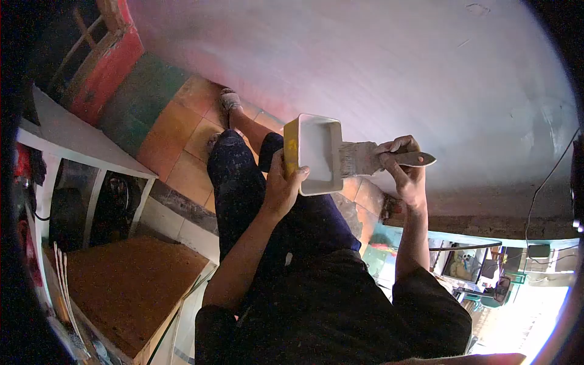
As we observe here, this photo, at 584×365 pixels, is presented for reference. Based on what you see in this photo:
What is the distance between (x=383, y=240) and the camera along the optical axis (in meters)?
1.156

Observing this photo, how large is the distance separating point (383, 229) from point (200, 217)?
1.136 metres

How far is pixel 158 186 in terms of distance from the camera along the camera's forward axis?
2.502ft

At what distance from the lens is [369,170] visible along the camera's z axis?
33.6cm

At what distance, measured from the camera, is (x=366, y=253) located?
1157 mm

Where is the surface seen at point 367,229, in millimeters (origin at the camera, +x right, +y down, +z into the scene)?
(434, 297, 1126)

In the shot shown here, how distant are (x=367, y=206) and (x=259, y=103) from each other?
2.940ft

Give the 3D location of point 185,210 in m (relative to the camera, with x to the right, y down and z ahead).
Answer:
(-0.571, 0.136, 0.809)

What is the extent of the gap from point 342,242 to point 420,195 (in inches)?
9.28

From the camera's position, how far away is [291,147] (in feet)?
1.187

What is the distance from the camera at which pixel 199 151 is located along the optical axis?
82.7 cm

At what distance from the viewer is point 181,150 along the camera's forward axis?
0.800m

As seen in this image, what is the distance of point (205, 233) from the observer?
848 millimetres

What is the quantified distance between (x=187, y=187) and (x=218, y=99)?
18.89 inches

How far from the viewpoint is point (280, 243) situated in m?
0.426

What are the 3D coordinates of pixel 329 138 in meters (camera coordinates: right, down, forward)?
(0.068, -0.100, 0.408)
